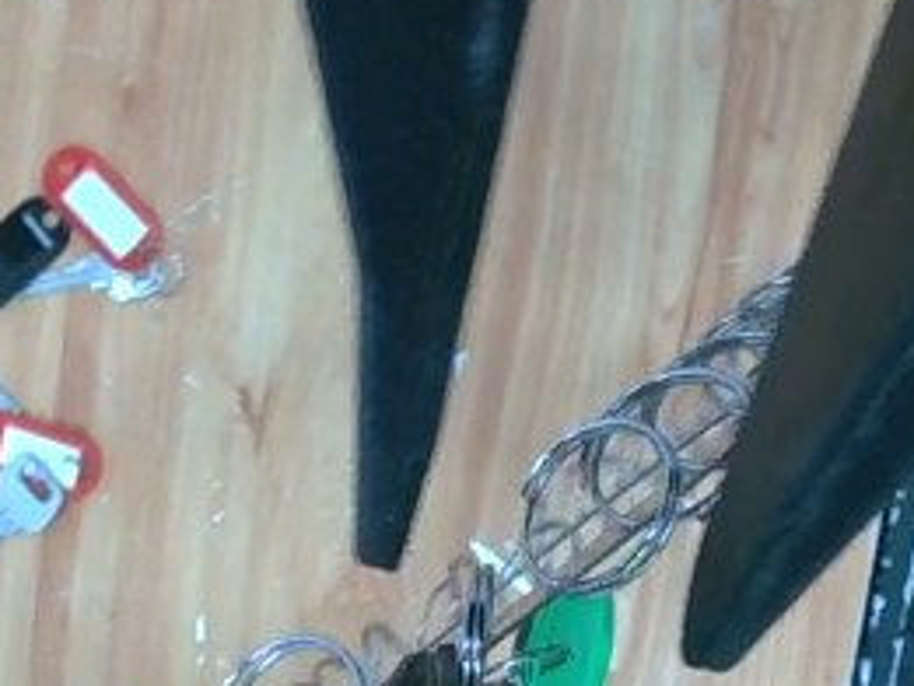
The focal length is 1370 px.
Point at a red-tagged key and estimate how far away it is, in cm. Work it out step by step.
Position in the image: (110, 211)
Edges: (52, 157), (154, 258)
Apparent span = √((154 − 52)² + (258 − 157)²) = 144 px
Real span ≈ 4.9 cm
Depth = focal length × real span ÷ apparent span = 1370 × 4.9 ÷ 144 = 46.6 cm
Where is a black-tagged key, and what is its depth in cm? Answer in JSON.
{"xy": [33, 236], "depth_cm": 45.6}
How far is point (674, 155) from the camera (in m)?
0.422
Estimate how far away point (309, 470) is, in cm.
45.0
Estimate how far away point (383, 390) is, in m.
0.112
